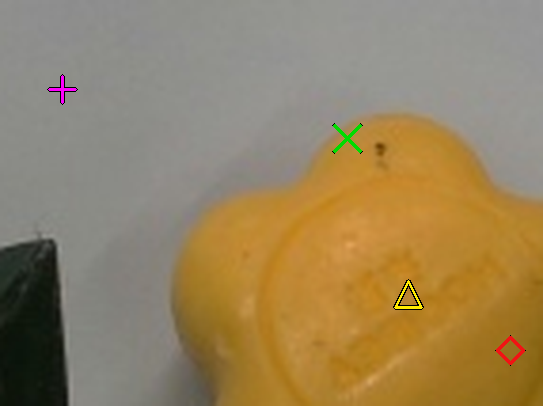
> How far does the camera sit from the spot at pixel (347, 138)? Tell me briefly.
12.1 centimeters, roughly.
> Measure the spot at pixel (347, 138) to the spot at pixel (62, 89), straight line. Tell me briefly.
Approximately 6.7 centimeters.
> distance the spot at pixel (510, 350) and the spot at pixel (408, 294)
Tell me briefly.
~1.5 centimeters
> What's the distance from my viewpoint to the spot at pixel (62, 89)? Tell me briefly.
Looks like 16.2 centimeters.
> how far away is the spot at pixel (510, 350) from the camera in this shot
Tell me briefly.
Estimated at 10.5 centimeters.
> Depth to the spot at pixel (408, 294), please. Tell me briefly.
Estimated at 10.9 centimeters.
